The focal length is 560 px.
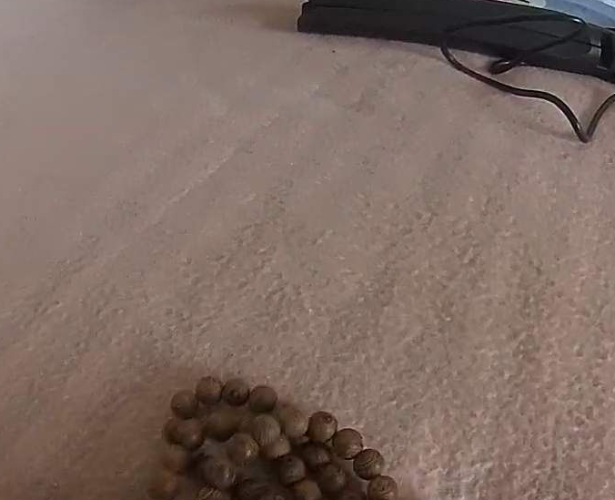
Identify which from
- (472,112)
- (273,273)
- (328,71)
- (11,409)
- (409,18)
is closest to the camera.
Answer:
(11,409)

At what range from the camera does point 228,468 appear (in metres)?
0.11

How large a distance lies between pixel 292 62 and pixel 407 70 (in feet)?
0.18

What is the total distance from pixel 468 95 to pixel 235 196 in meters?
0.12

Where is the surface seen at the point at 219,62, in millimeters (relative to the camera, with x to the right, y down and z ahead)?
(-41, -94, 263)

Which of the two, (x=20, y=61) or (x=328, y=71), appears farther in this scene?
(x=20, y=61)

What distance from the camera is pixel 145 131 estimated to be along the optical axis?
0.22 meters

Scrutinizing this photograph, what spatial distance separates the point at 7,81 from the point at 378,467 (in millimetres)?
280

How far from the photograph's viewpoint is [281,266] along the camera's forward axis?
0.16 meters

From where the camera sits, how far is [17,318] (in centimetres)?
15.0

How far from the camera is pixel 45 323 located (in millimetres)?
148

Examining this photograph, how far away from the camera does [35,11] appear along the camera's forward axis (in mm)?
356

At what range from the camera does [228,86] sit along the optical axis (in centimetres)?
24.4

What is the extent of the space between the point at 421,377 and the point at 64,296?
0.10m

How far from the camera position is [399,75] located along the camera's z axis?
254 millimetres

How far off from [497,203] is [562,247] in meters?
0.03

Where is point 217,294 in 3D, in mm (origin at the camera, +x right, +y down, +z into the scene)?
(-25, 12, 155)

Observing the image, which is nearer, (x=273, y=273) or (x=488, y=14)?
(x=273, y=273)

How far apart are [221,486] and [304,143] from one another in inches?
5.39

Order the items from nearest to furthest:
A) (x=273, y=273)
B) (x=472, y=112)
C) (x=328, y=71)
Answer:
(x=273, y=273) → (x=472, y=112) → (x=328, y=71)

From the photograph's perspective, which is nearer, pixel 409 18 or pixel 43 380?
pixel 43 380

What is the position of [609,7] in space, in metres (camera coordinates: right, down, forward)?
(0.273, -0.238, 0.429)

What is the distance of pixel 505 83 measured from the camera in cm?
25.5
